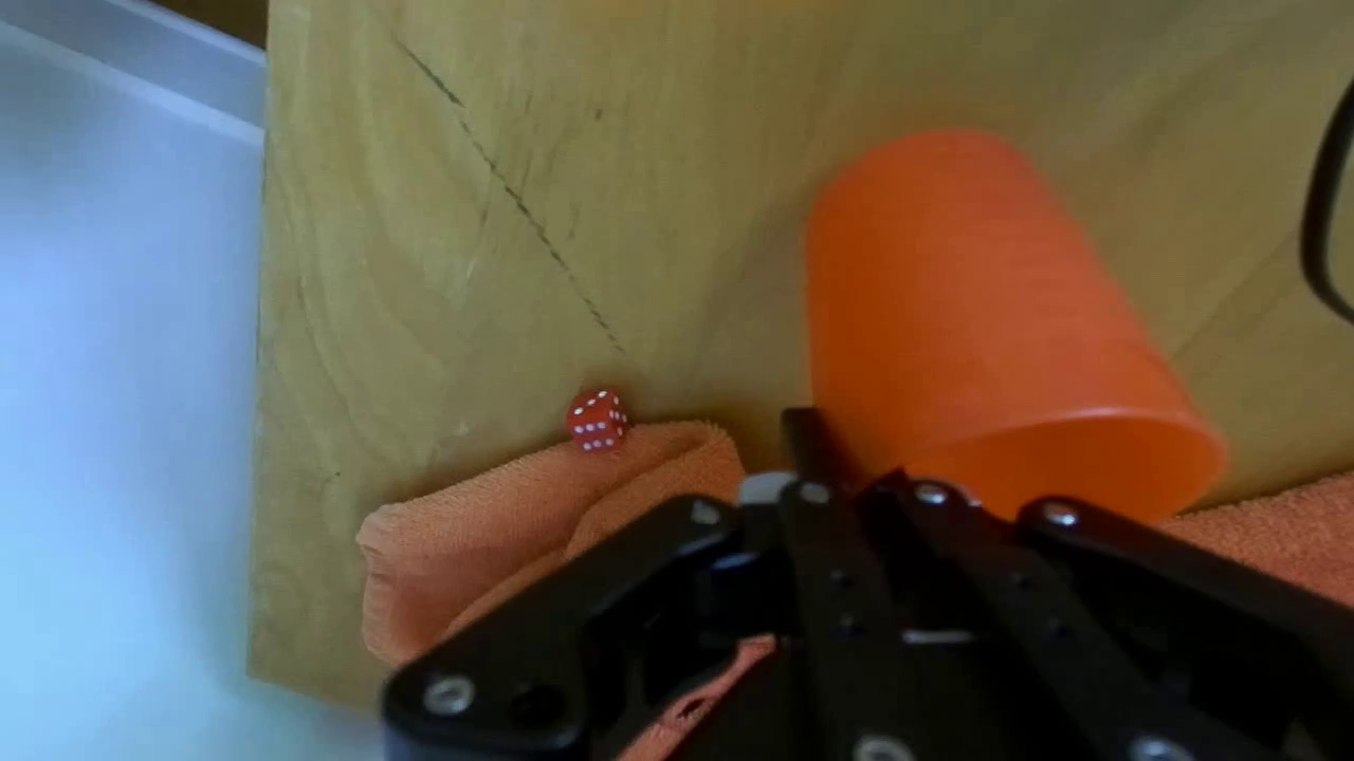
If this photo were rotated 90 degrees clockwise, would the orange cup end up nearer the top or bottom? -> Bottom
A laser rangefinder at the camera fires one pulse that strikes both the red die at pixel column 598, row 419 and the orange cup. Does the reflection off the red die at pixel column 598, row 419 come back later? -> Yes
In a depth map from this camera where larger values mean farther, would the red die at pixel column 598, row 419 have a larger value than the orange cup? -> Yes
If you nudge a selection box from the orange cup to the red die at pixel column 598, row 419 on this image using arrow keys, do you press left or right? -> Left
